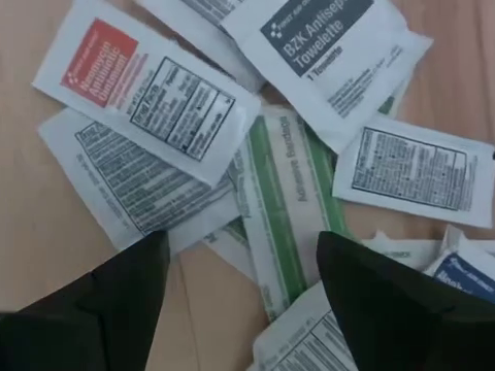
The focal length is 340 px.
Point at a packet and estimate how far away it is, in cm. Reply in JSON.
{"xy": [119, 72], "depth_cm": 10.3}
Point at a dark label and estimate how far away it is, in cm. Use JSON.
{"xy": [308, 25], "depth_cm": 10.9}
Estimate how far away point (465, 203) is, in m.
0.122
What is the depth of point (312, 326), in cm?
11.5
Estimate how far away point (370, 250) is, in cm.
8.9
